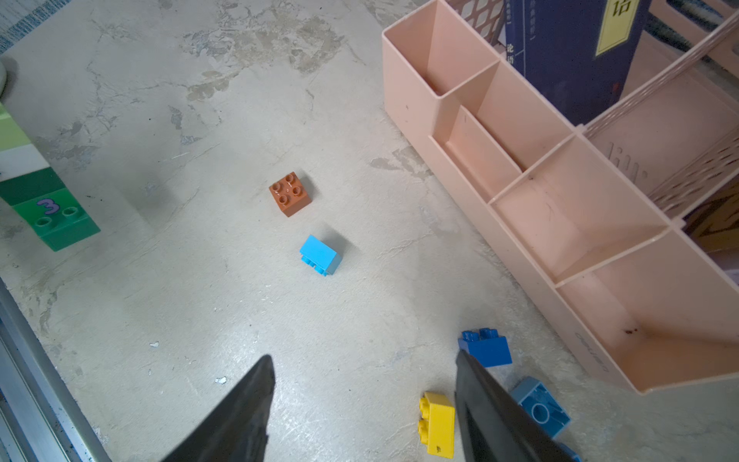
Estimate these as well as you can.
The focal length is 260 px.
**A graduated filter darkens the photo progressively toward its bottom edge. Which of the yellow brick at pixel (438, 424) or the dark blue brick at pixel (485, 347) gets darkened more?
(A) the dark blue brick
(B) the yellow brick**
B

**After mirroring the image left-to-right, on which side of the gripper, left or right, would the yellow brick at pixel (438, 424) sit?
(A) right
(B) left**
B

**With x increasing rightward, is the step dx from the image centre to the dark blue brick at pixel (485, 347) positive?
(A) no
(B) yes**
B

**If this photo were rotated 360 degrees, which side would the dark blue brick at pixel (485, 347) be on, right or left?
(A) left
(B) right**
B

